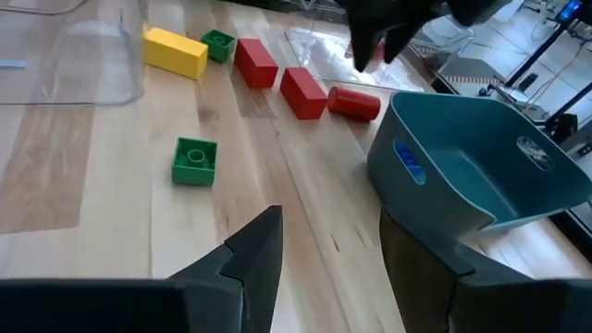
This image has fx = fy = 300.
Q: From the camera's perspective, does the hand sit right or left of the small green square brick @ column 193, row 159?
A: right
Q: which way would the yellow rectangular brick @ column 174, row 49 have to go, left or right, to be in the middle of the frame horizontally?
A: right
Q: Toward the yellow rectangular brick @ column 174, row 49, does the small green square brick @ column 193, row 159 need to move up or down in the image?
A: up
